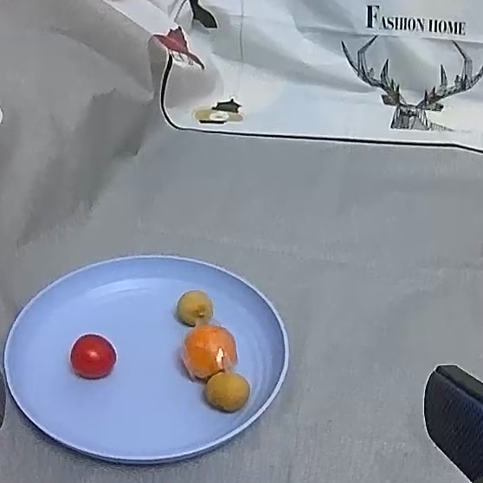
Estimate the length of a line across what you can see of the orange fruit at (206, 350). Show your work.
Real size ≈ 3.8 cm
Endpoints: (183, 360), (234, 339)
Size in pixels = √((234 − 183)² + (360 − 339)²) = 55 px
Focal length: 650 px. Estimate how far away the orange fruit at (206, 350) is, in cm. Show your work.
Distance = focal length × real size / size in pixels = 650 × 3.8 / 55 = 44.9 cm
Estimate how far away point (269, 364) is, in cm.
44.4
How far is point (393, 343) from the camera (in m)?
0.48
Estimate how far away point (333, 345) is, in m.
0.48
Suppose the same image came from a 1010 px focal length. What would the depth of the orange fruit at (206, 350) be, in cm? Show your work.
Distance = focal length × real size / size in pixels = 1010 × 3.8 / 55 = 69.8 cm
